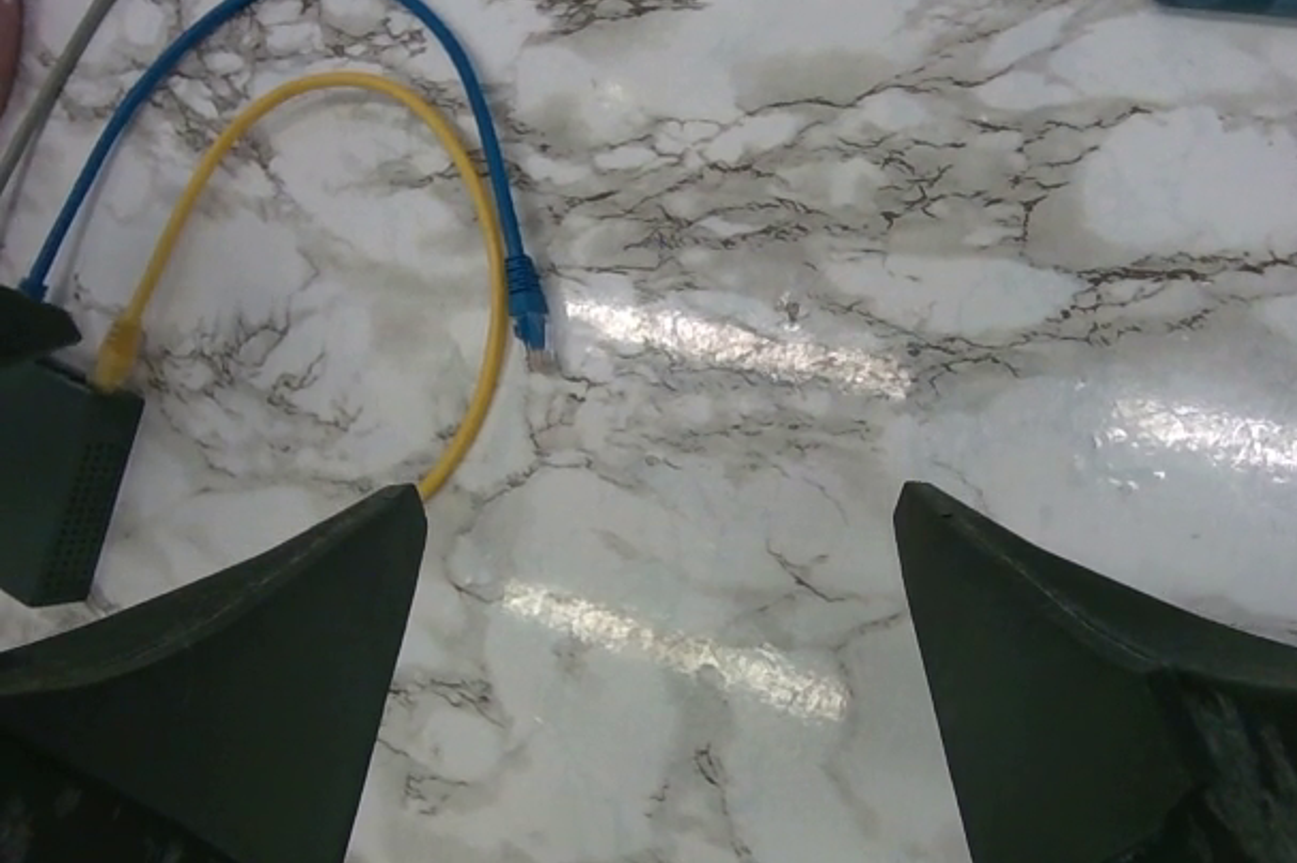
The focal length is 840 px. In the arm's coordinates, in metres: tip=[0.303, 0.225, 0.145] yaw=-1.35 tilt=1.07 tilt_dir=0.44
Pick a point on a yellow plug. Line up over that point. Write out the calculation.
Yellow plug: at (116, 357)
Where the gripper would land: (820, 510)
Offset right in the picture: about -0.317 m
Offset up in the picture: about 0.072 m
Picture right, in the arm's axes = (cos(yaw), sin(yaw)) = (cos(-1.35), sin(-1.35)) = (0.219, -0.976)
Picture up, in the arm's axes = (-sin(yaw), cos(yaw)) = (0.976, 0.219)
Move = offset right * picture right + offset up * picture up = -0.317 * (0.219, -0.976) + 0.072 * (0.976, 0.219) = (0.001, 0.325) m
Target = tip + move = (0.303, 0.225) + (0.001, 0.325) = (0.304, 0.550) m
Length of the move = sqrt(0.001^2 + 0.325^2) = 0.325 m
Lined up to begin with (within 0.02 m)? 0.325 >= 0.02, so no
